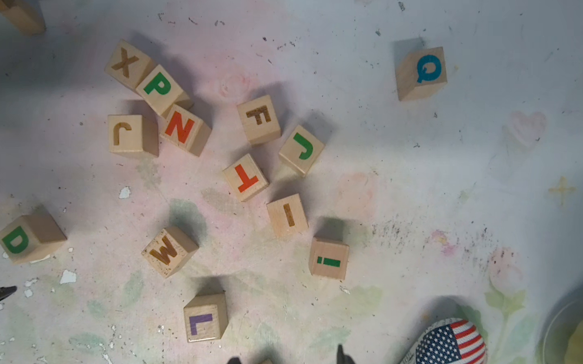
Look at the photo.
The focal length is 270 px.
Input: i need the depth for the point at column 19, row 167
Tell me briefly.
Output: Estimated at 0.261 m.
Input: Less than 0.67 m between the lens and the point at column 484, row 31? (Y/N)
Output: Y
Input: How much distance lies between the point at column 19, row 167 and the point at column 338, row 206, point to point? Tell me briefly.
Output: They're about 0.310 m apart.
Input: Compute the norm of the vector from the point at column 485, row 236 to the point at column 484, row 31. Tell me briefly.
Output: About 0.184 m apart.
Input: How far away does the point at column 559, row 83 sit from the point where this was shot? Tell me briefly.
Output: Around 0.283 m.
